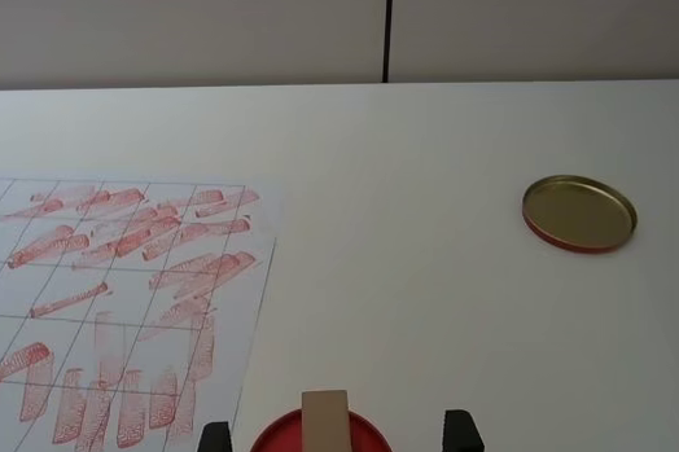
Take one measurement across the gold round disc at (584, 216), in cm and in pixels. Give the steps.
Actual span: about 7.1 cm
Endpoints: (525, 194), (633, 235)
Apparent span = sqrt((633 - 525)^2 + (235 - 194)^2) = 116 px
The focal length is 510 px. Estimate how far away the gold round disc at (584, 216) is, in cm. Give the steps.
Depth = focal length * actual span / apparent span = 510 * 7.1 / 116 = 31.2 cm
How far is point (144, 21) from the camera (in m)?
0.40
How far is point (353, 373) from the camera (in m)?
0.26
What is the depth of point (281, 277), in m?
0.30
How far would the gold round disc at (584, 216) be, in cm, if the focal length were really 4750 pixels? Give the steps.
Depth = focal length * actual span / apparent span = 4750 * 7.1 / 116 = 290.7 cm
